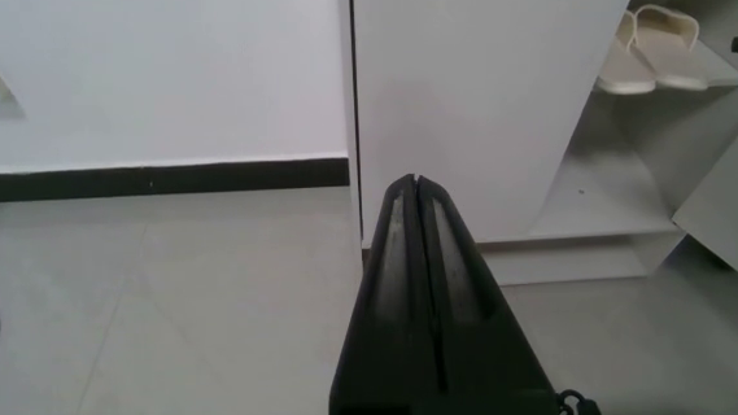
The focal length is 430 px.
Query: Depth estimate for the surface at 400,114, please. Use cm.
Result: 35.0 cm.
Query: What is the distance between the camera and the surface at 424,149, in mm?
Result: 380 mm.
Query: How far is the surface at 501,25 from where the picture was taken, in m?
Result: 0.300 m.
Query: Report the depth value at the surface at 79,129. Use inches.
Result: 23.1 in.
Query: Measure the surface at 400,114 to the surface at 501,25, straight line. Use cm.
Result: 10.1 cm.
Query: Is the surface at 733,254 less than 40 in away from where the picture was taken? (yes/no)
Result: Yes.
